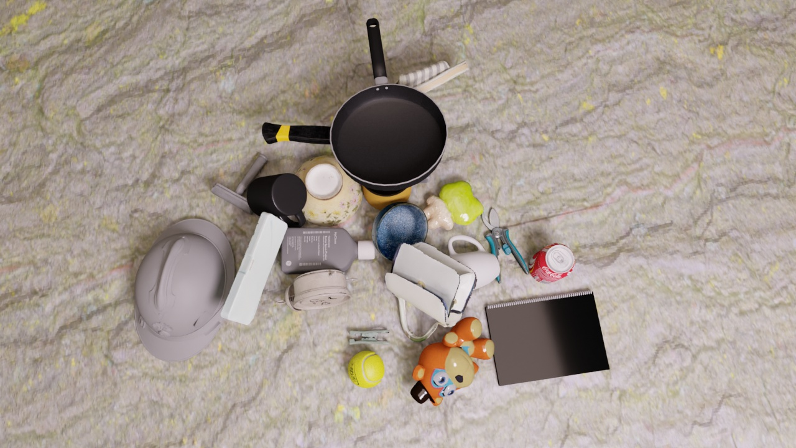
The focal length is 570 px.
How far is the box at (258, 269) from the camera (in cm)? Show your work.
Opposite edges: (277, 217), (234, 322)
Real size ≈ 20.7 cm
Size in pixels = √((277 - 234)² + (322 - 217)²) = 113 px
Distance = focal length · real size / size in pixels = 570 · 20.7 / 113 = 104.4 cm
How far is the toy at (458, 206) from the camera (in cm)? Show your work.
Opposite edges: (446, 183), (470, 224)
Real size ≈ 9.1 cm
Size in pixels = √((470 - 446)² + (224 - 183)²) = 48 px
Distance = focal length · real size / size in pixels = 570 · 9.1 / 48 = 108.1 cm
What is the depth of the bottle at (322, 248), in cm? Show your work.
Opposite edges: (279, 251), (375, 250)
Real size ≈ 18.2 cm
Size in pixels = √((375 - 279)² + (251 - 250)²) = 96 px
Distance = focal length · real size / size in pixels = 570 · 18.2 / 96 = 108.1 cm
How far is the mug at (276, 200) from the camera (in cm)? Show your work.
Opposite edges: (245, 197), (306, 197)
Real size ≈ 11.5 cm
Size in pixels = 306 - 245 = 61 px
Distance = focal length · real size / size in pixels = 570 · 11.5 / 61 = 107.5 cm
